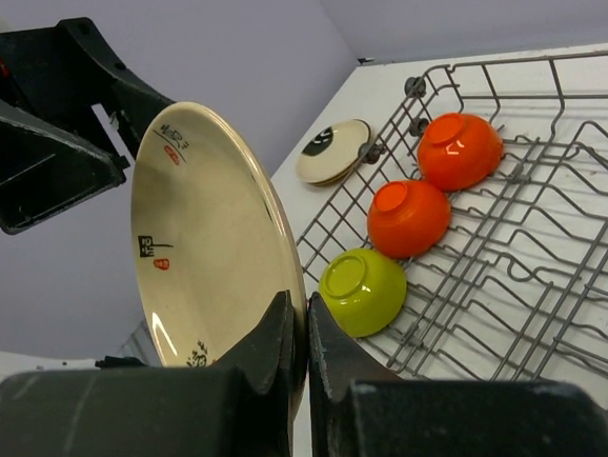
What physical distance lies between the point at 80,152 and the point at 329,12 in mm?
847

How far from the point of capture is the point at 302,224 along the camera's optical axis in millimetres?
710

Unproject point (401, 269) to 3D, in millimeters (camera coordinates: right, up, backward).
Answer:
(118, -49, -500)

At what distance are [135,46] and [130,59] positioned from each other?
23mm

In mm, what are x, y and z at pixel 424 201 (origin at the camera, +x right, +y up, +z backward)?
(145, 32, -499)

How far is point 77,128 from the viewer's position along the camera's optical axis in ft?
0.857

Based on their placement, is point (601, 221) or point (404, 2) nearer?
point (601, 221)

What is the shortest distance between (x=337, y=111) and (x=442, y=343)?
1.873ft

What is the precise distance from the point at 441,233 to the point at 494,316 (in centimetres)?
13.6

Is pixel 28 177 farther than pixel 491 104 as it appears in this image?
No

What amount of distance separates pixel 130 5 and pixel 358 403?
0.826 m

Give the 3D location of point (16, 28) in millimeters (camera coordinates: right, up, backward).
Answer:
(-433, 300, -622)

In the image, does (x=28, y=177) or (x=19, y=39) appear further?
(x=19, y=39)

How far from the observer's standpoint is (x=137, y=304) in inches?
32.40

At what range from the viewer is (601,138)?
0.456 metres

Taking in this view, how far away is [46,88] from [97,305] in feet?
2.074

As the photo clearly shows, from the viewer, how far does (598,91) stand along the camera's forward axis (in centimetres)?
50.0

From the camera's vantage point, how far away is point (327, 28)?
91.6cm

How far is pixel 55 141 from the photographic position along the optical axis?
186 mm

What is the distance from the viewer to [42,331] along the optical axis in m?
0.739

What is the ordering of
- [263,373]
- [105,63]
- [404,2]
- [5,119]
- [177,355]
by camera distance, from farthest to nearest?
[404,2] → [105,63] → [177,355] → [5,119] → [263,373]

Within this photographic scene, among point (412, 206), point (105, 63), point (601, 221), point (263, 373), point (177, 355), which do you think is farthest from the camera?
point (412, 206)

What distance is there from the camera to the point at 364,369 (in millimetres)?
78
